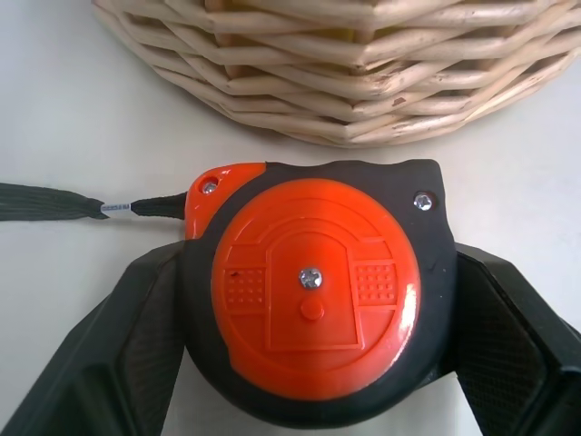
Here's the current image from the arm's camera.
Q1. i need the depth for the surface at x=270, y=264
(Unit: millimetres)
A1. 72 millimetres

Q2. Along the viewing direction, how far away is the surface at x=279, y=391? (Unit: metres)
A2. 0.066 metres

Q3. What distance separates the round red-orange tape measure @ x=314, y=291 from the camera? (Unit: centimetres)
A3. 7.0 centimetres

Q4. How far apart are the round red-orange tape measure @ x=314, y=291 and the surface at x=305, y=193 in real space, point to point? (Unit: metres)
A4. 0.021 metres

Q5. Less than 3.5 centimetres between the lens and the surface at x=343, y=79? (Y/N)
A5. N

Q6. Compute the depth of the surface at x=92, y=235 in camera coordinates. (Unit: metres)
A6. 0.113 metres

